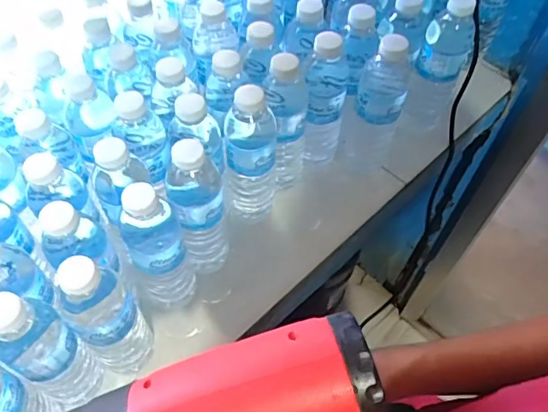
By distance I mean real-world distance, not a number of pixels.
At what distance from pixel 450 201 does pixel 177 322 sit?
701mm

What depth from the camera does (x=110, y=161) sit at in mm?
473

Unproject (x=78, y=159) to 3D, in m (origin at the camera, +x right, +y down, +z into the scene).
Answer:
(-0.220, -0.052, 0.554)

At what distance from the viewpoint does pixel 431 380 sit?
389 mm

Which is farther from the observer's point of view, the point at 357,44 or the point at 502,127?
the point at 502,127

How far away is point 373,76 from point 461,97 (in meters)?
0.167

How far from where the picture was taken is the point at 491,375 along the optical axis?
0.396 metres

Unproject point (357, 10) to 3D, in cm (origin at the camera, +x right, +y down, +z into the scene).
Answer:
(9.5, -22.4, 58.5)

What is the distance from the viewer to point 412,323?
1410 mm

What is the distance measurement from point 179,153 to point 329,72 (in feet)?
0.868

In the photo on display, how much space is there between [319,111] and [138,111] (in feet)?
0.733

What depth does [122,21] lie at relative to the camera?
64.3 cm

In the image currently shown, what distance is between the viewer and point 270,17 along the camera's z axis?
2.093 feet

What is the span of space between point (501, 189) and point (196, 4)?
0.623 m

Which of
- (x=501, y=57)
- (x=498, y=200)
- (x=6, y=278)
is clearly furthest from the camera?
(x=498, y=200)

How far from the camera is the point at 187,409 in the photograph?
28.7 centimetres

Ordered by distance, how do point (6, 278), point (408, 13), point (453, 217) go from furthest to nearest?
point (453, 217), point (408, 13), point (6, 278)

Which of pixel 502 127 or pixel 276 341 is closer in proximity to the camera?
pixel 276 341

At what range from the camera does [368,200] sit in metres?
0.725

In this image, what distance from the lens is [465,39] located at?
0.657 m

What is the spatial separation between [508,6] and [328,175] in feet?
1.135

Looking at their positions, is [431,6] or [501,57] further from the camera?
[501,57]

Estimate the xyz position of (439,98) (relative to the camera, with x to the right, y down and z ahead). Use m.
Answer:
(0.227, -0.147, 0.702)
